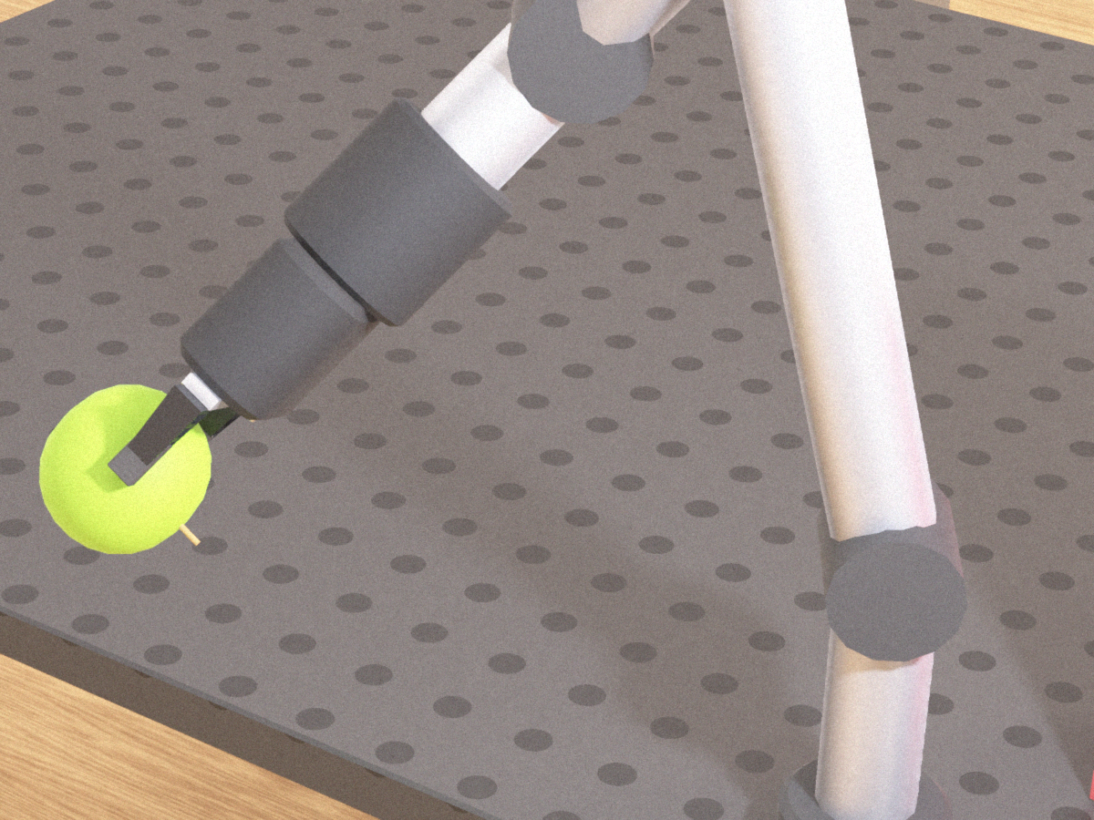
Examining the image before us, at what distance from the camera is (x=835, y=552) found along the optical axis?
1197 mm

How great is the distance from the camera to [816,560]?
59.68 inches

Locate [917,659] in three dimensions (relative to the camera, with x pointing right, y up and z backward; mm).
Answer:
(153, -103, -1220)

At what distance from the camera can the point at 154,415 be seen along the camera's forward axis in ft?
3.781

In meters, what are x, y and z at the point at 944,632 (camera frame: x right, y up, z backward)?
(0.161, -0.091, -1.198)

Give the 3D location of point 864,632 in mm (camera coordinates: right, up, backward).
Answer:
(129, -91, -1199)

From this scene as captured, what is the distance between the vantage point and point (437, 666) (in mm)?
1418

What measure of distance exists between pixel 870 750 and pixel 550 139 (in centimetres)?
82.5

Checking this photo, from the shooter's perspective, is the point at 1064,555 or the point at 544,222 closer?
the point at 1064,555

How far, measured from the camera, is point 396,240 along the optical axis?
3.818ft

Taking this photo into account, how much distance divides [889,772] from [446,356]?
534 mm

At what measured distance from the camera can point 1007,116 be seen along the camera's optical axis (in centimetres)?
204.8

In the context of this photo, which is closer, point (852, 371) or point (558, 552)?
point (852, 371)

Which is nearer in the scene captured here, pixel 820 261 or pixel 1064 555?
pixel 820 261

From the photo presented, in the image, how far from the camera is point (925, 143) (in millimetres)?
2001

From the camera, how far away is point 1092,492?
5.209ft

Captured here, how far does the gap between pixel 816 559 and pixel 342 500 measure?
0.823 feet

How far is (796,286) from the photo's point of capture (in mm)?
1143

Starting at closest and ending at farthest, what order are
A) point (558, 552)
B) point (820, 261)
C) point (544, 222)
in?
point (820, 261), point (558, 552), point (544, 222)

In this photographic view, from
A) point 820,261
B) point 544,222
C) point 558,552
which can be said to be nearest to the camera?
point 820,261

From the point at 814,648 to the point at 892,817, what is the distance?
196 mm

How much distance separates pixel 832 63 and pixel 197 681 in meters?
0.482

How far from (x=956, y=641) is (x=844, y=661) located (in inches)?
9.44
